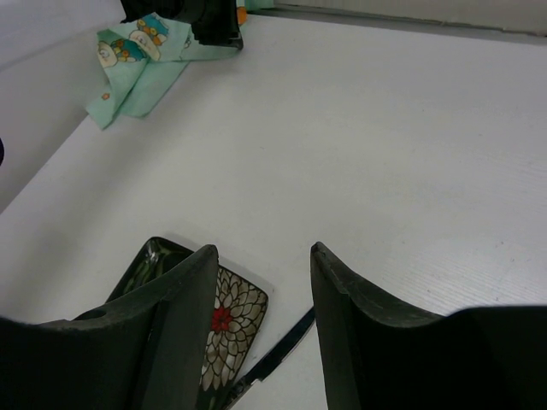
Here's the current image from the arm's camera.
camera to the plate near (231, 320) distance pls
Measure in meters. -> 0.368 meters
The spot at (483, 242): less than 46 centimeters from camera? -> Yes
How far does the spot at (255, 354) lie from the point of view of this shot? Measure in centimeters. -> 35.6 centimeters
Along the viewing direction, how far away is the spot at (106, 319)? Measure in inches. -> 2.7 inches
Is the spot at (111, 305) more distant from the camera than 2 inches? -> Yes
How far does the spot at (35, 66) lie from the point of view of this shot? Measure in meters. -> 0.575 meters
